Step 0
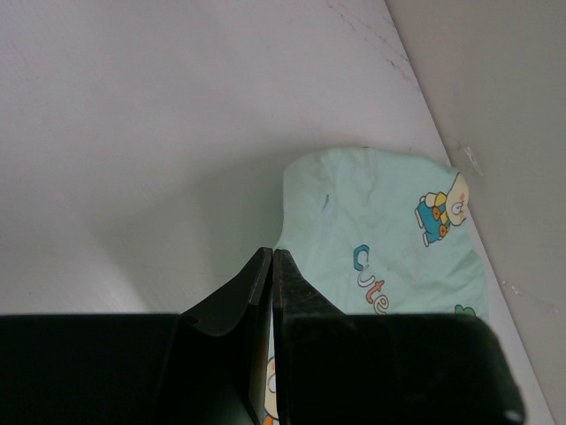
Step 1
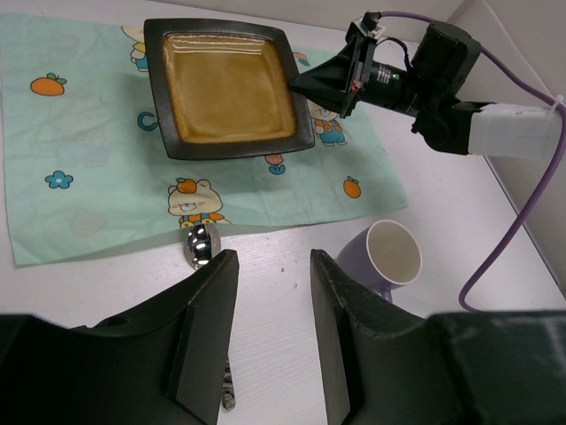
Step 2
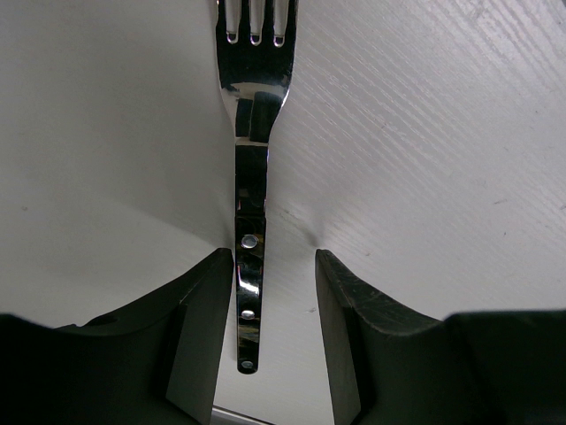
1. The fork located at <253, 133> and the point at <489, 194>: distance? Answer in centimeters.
10.1
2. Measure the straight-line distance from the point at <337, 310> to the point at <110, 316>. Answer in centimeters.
5.4
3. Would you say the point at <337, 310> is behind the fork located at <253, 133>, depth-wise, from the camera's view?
No.
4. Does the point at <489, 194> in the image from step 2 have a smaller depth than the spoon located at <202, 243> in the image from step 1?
Yes.
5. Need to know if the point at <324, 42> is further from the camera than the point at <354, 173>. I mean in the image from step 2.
No.
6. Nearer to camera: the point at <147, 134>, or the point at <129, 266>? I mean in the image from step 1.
point at <129, 266>
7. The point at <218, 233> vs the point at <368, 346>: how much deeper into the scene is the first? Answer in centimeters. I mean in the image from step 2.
9.5
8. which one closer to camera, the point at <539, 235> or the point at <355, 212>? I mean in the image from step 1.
point at <355, 212>
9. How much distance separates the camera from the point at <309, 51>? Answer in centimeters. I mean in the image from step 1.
67.4
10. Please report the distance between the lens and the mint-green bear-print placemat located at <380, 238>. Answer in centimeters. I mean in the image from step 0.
34.9
